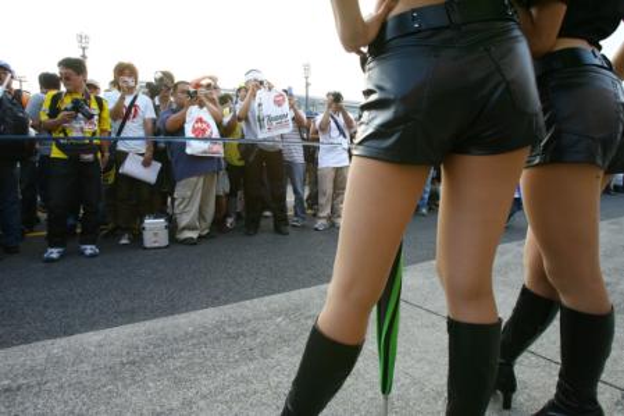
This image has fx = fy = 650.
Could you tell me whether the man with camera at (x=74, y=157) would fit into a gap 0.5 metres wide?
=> Yep.
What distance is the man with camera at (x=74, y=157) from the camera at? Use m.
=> About 4.94 metres.
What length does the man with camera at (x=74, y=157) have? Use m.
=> About 1.53 metres.
